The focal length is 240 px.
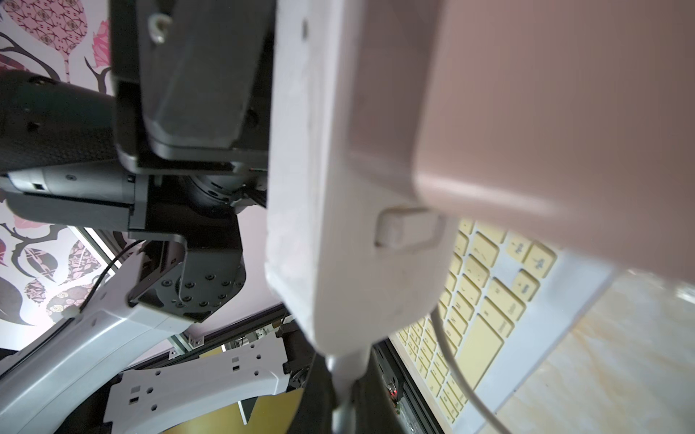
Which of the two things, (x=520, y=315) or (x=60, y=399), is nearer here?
(x=520, y=315)

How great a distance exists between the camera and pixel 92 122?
123 millimetres

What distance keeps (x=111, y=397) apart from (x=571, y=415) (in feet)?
1.36

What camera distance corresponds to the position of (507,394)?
0.15 meters

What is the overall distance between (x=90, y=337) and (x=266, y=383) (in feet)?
0.68

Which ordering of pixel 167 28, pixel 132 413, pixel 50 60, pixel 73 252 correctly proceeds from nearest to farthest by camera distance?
pixel 167 28
pixel 132 413
pixel 50 60
pixel 73 252

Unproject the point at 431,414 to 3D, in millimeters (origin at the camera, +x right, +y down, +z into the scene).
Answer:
(106, 220, 278)

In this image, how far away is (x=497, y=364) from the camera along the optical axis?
0.15m

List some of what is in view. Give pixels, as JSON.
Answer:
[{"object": "blurred pinkish block", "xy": [546, 132]}, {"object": "white cable", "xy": [448, 349]}]

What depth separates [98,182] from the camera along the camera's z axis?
0.422ft

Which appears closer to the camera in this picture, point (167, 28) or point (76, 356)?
point (167, 28)

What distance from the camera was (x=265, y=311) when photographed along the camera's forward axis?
76.2 cm

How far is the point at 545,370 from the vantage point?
12.4cm

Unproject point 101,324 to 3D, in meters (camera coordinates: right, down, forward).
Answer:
(-0.181, 0.083, 0.185)

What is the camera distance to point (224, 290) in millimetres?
185

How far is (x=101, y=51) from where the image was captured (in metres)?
0.37

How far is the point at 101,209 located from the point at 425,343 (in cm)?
26.9

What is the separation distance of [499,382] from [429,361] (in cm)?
9.1
